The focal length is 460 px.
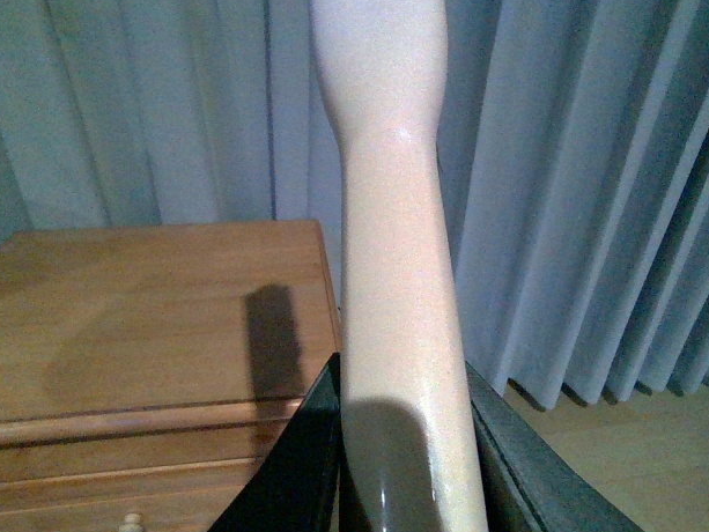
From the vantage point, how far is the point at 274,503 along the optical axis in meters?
0.06

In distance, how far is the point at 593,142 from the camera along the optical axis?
76.6 cm

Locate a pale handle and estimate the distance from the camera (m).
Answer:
(397, 216), 0.091 m

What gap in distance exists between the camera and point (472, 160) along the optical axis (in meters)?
0.75

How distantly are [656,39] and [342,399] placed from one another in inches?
32.29

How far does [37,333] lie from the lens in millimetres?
526

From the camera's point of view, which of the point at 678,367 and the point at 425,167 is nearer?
the point at 425,167

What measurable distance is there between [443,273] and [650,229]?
908 millimetres

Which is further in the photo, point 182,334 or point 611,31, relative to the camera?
point 611,31

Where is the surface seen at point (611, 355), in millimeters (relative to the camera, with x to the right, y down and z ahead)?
(563, 197, 1000)

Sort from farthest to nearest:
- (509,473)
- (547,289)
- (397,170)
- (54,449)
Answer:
(547,289) > (54,449) > (397,170) > (509,473)

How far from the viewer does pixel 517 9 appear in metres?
0.65

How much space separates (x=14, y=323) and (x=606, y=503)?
0.65m

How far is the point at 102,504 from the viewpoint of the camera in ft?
1.60

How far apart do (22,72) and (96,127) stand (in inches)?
4.26

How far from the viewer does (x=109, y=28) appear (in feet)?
2.08

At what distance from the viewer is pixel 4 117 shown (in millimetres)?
649

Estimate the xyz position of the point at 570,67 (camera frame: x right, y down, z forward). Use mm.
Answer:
(327, -301, 691)
